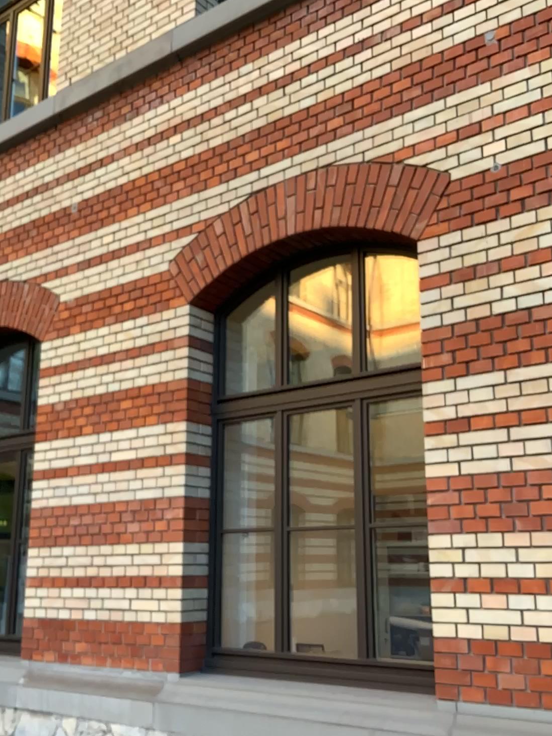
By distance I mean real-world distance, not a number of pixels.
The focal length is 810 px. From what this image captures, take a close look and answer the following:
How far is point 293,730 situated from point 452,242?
268 centimetres

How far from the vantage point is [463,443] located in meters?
3.99

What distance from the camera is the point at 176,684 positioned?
186 inches

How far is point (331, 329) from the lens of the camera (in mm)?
4961

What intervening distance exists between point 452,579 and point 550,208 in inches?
73.5

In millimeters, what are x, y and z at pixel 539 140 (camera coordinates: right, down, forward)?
(1315, -1135, 4053)

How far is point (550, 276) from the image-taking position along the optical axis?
12.7 feet

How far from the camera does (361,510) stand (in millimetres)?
4590

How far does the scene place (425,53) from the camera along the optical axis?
15.3ft

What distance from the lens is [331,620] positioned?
181 inches

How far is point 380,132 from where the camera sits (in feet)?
15.5

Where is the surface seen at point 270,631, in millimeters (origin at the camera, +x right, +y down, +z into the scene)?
(-30, 1568, 4742)

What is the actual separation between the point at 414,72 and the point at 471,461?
228cm

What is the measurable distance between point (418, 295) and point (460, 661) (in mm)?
1866

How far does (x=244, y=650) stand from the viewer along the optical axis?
188 inches

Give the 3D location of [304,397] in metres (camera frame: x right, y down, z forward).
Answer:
(0.18, 0.18, 4.89)
